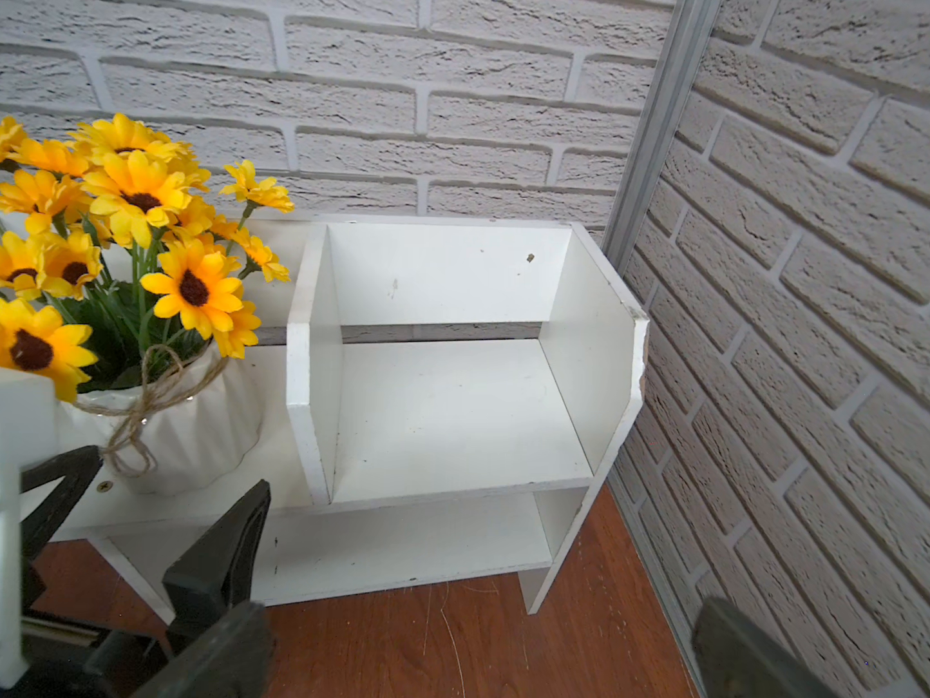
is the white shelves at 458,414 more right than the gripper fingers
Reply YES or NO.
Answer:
NO
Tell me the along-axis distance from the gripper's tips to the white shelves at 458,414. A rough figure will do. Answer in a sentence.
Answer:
It's 23 centimeters.
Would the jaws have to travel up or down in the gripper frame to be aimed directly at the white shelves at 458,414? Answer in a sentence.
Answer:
It's down in the gripper's frame.
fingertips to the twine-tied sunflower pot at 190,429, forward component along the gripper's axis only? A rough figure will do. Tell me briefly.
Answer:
14 centimeters more.
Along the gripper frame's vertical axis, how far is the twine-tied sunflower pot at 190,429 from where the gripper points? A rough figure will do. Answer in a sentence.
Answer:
You'd move 4 centimeters down.
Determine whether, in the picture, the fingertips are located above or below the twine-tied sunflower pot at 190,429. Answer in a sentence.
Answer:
In the picture, the fingertips are below the twine-tied sunflower pot at 190,429.
